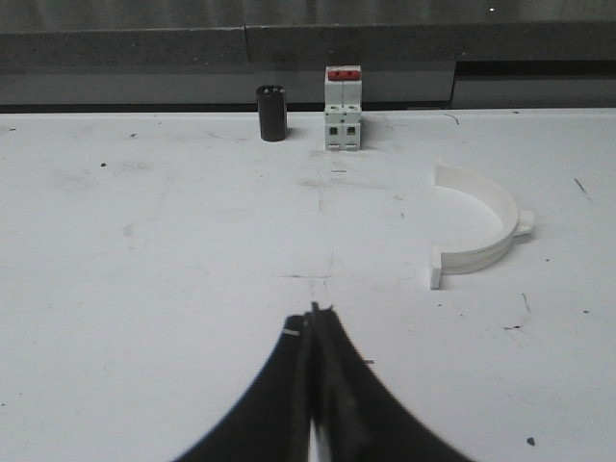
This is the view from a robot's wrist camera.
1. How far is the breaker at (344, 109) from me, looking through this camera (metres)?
0.455 metres
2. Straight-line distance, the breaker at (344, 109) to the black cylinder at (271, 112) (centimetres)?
7.5 centimetres
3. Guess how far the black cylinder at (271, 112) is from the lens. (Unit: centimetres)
47.9 centimetres
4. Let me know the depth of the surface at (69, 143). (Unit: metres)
0.511 metres
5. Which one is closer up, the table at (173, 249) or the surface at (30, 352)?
the surface at (30, 352)
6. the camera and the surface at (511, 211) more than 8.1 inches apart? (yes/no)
yes
